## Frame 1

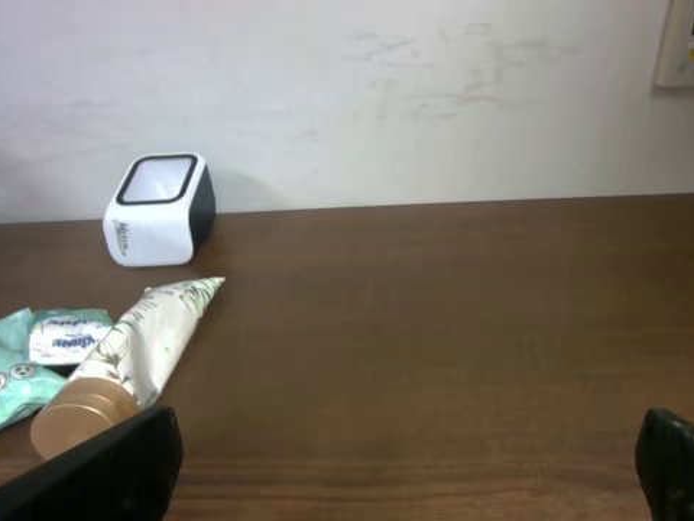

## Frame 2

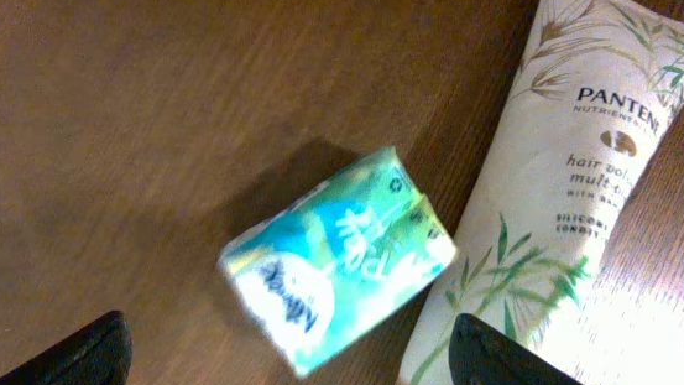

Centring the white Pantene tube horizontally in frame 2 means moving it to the left.
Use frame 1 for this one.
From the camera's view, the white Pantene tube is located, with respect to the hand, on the left.
